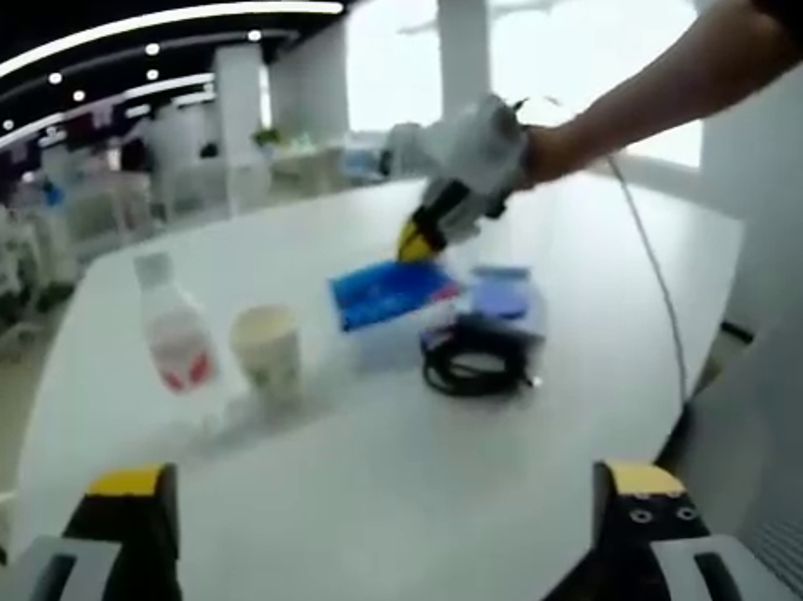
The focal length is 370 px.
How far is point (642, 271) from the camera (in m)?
0.585
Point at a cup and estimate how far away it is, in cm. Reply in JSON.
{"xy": [266, 332], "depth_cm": 32.8}
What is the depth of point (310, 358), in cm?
41.5
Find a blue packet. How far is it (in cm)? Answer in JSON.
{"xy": [378, 292], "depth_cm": 38.9}
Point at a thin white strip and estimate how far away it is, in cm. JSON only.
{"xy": [324, 6], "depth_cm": 332.8}
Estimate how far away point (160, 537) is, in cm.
6.6
